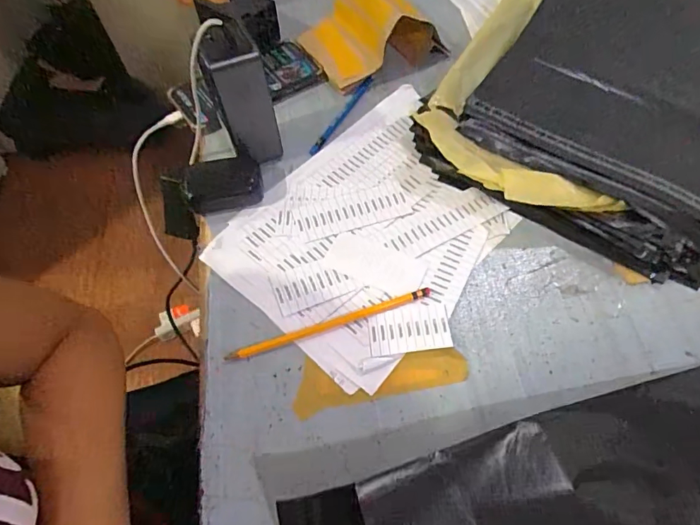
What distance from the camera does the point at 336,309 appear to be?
41.4 centimetres

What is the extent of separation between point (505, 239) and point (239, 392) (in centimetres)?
28.8

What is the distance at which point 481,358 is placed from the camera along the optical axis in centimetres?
38.7

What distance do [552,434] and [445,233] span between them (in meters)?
0.213

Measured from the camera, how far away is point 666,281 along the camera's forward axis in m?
0.414

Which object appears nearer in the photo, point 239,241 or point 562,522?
point 562,522

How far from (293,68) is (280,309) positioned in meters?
0.322

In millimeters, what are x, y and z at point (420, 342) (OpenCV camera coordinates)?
(63, 70, 394)

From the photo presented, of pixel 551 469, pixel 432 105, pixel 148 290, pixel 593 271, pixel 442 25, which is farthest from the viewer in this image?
pixel 148 290

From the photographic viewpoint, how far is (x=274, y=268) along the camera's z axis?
1.454ft

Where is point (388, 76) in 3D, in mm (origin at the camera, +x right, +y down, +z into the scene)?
(50, -238, 586)

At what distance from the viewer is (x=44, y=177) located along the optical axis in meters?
1.568

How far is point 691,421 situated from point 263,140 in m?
0.496

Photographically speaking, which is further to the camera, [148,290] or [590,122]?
[148,290]

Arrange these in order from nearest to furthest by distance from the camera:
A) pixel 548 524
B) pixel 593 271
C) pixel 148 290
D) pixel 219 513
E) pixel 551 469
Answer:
pixel 548 524
pixel 551 469
pixel 219 513
pixel 593 271
pixel 148 290

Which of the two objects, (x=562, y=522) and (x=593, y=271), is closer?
(x=562, y=522)

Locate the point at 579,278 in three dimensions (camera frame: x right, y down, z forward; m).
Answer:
(0.222, 0.016, 0.421)

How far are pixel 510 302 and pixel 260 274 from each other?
0.238 meters

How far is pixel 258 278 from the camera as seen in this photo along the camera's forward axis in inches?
17.26

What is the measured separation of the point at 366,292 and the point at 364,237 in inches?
2.45

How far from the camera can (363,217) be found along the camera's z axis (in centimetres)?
46.8

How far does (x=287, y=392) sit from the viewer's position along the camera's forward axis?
1.254 ft

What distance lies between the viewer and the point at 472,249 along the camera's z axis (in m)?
0.442
